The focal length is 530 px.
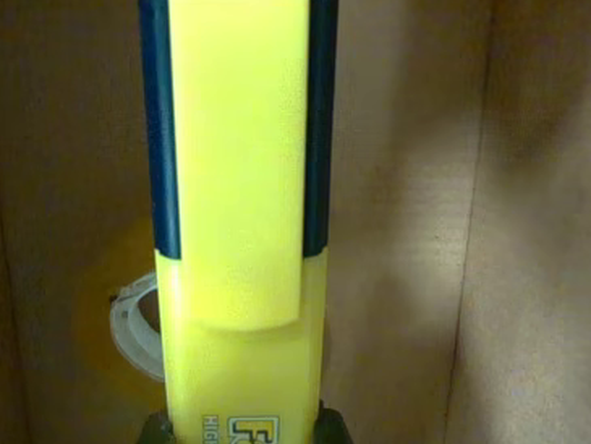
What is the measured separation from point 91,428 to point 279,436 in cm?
9.8

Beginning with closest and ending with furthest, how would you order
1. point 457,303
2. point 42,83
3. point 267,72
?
1. point 267,72
2. point 42,83
3. point 457,303

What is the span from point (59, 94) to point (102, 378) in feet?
0.266

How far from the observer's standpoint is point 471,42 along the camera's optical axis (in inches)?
5.67

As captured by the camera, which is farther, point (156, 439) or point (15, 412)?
point (15, 412)

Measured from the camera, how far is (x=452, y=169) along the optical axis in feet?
0.496

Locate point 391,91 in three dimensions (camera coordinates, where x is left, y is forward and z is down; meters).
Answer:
(-0.025, 0.145, -0.035)

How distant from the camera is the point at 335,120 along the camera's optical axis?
0.474 ft

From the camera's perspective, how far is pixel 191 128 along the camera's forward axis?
6.3 centimetres

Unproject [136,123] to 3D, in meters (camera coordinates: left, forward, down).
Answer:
(0.042, 0.136, -0.026)

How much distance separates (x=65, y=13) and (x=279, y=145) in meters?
0.095

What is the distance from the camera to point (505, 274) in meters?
0.134

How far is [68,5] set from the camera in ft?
0.420

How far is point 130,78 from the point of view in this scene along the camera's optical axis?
13.4 cm

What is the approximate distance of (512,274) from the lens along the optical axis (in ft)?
0.429

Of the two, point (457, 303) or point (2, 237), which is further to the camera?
point (457, 303)

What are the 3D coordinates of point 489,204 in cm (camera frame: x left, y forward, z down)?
(-5.0, 14.2, -0.4)

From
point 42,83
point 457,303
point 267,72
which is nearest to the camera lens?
point 267,72

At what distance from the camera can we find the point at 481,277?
14.6cm

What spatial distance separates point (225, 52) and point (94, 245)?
0.318 ft

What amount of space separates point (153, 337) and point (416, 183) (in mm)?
85

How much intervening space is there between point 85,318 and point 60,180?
4.0 centimetres

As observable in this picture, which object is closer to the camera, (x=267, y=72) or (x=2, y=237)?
(x=267, y=72)
